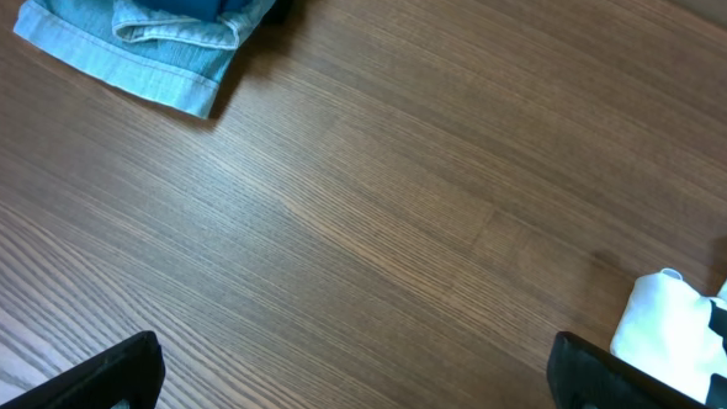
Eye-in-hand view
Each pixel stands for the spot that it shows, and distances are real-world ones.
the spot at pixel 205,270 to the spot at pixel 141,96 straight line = 16.1 centimetres
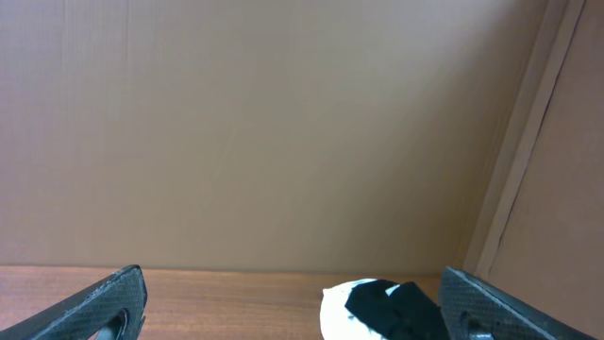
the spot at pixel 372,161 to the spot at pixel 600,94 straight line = 35.9 centimetres
